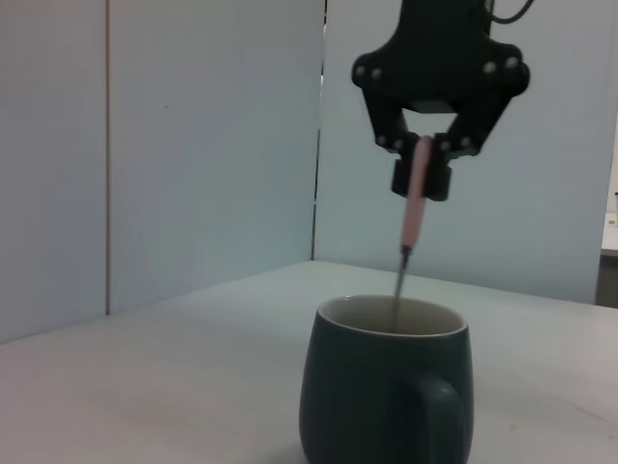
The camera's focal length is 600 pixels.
<question>In this picture, how far from the camera is the spot at (532, 407)? Measure in metres.</question>
<answer>approx. 0.435 m</answer>
<question>Need the farther of the spot at (517, 191) and the spot at (286, 347) from the camera.</question>
<answer>the spot at (517, 191)</answer>
<question>camera to the spot at (597, 443) distance pls
Measure in metres.</question>
<answer>approx. 0.384 m</answer>
<question>How far do you reckon the spot at (597, 443) is from the spot at (286, 347)? Measure in metres.</question>
<answer>approx. 0.257 m</answer>
<question>The spot at (276, 444) vs the spot at (250, 294), which is nearer the lens?</question>
<answer>the spot at (276, 444)</answer>
<question>Say the depth of the spot at (281, 102). Measure in metres.</question>
<answer>approx. 0.825 m</answer>
